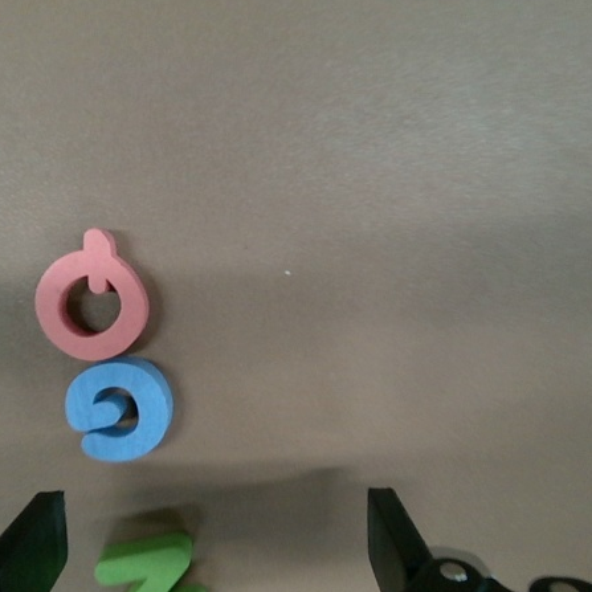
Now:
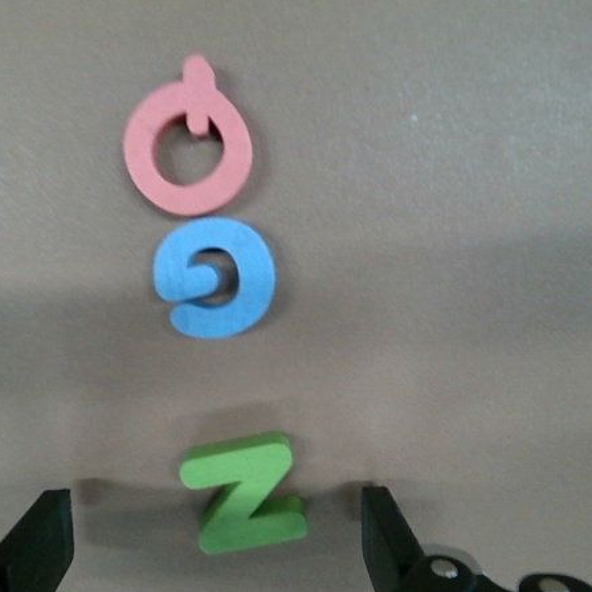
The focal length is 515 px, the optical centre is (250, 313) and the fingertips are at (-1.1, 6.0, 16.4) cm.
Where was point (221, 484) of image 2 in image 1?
[130, 581]
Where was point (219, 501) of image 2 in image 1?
out of view
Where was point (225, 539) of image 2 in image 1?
out of view
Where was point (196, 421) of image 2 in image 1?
[110, 525]
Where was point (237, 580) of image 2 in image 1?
out of view
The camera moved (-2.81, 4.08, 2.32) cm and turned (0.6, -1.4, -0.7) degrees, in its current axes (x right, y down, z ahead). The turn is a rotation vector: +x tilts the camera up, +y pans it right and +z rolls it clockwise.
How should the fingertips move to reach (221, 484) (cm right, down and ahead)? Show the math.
In image 1: (130, 581)
Lens distortion: small
Corrected for the turn = (130, 581) rotated by (-0.6, 1.4, 0.7) degrees = (139, 585)
Parallax in y = 585 - 484 = 101 px
Pixels from centre = 585 - 313 = 272 px
Depth = (focal length * move down - pixels from centre * move ahead) / parallax = (515 * 4.08 - 272 * 2.32) / 101 = (2101.2 - 631.04) / 101 = 1470.16 / 101 = 14.6 cm
Right of the camera = (x - centre x) * depth / focal length = (221 - 250) * 14.6 / 515 = -0.8 cm
Down from the camera = (y - centre y) * depth / focal length = (484 - 313) * 14.6 / 515 = 4.8 cm
Offset = (right, down, depth) - fingertips = (-0.8, 4.8, 14.6) - (-1.1, 6.0, 16.4) = (0.3, -1.2, -1.8) cm
Would closing now pinch that exact spot? maybe
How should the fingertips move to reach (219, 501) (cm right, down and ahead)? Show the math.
In image 1: out of view, so can't triangulate
Depth: about 14.6 cm
Right of the camera = (x - centre x) * depth / focal length = (219 - 250) * 14.6 / 515 = -0.9 cm
Down from the camera = (y - centre y) * depth / focal length = (501 - 313) * 14.6 / 515 = 5.3 cm
Offset = (right, down, depth) - fingertips = (-0.9, 5.3, 14.6) - (-1.1, 6.0, 16.4) = (0.2, -0.7, -1.8) cm
Would closing now pinch that exact spot? yes
